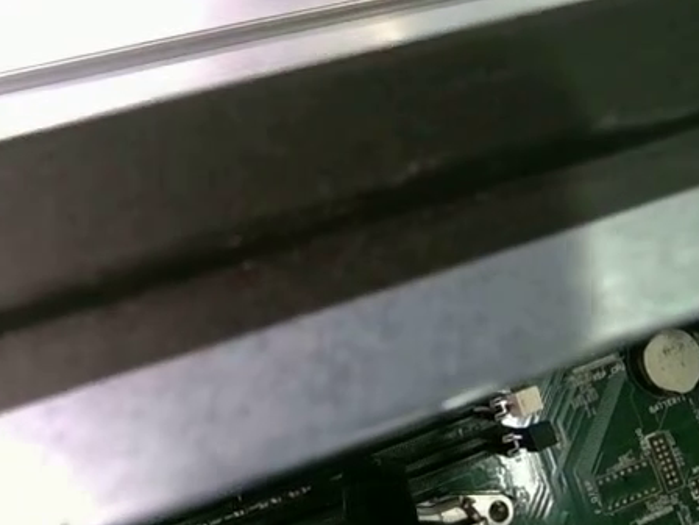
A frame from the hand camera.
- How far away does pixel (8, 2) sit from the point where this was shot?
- Estimated at 0.200 metres.
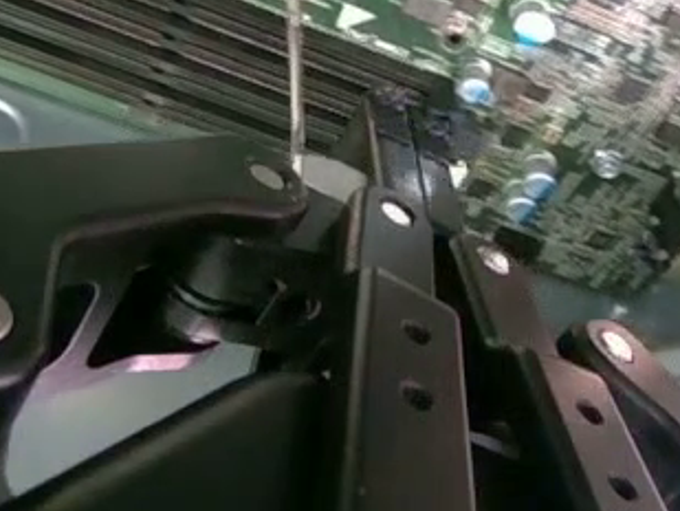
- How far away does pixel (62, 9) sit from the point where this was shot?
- Estimated at 0.201 metres.
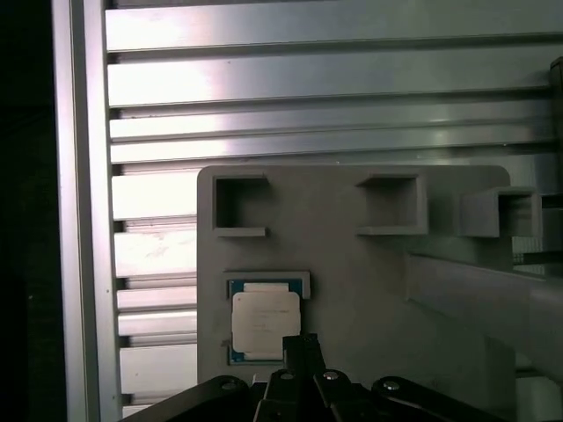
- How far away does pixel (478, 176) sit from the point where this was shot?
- Estimated at 0.242 metres.
